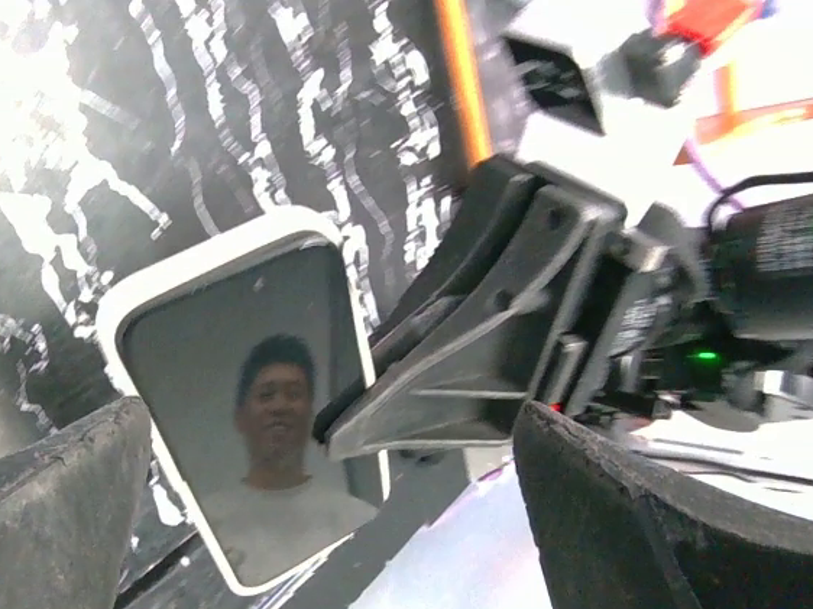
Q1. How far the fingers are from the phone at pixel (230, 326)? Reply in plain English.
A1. The distance from the fingertips to the phone at pixel (230, 326) is 4.6 cm.

